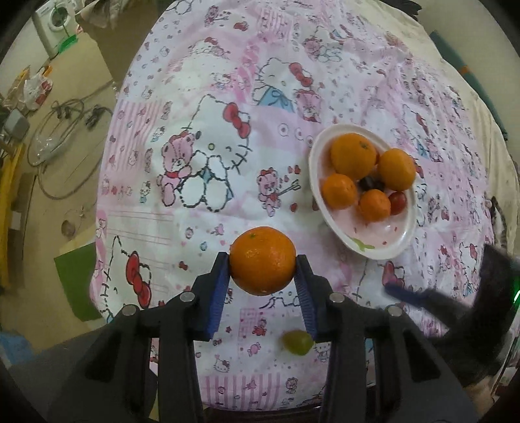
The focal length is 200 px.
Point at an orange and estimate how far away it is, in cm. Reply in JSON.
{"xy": [262, 256], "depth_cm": 10.6}
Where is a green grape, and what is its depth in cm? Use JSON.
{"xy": [296, 341], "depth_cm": 17.3}
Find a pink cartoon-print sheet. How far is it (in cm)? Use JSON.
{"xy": [230, 91], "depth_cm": 22.0}
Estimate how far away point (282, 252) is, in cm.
11.1
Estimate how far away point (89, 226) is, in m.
0.582
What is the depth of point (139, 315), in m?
0.065
